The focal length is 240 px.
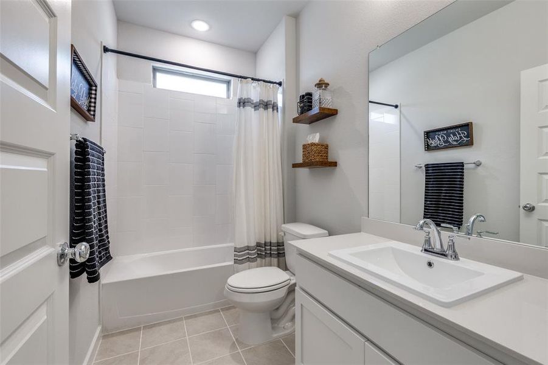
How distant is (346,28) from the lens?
67.7 inches

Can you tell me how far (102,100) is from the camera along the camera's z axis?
76.6 inches

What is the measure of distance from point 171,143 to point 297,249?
1.91 meters

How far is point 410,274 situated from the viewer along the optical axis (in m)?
1.07

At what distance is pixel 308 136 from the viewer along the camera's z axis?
2.04 meters

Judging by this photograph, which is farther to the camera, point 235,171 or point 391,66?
point 235,171

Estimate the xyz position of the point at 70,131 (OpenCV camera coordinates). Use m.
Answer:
(-1.05, -0.26, 1.24)

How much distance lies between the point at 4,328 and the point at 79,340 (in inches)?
47.2

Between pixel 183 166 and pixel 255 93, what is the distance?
109 centimetres

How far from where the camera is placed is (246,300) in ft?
5.23

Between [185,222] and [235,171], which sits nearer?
[235,171]

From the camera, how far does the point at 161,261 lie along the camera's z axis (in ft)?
7.97

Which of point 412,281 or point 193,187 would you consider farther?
point 193,187

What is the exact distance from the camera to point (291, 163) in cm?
240

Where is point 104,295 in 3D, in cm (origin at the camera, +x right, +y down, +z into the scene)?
(-127, 85, 181)

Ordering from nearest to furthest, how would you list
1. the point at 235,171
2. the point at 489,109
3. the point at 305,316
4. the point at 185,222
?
the point at 489,109, the point at 305,316, the point at 235,171, the point at 185,222

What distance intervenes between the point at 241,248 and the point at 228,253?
0.68m

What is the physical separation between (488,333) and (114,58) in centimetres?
303

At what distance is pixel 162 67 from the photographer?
8.60ft

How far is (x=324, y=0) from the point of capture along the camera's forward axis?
6.37ft

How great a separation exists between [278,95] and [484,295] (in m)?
2.15

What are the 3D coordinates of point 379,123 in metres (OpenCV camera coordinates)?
(0.64, -0.36, 1.46)

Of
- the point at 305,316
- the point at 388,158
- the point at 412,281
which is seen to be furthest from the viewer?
the point at 388,158
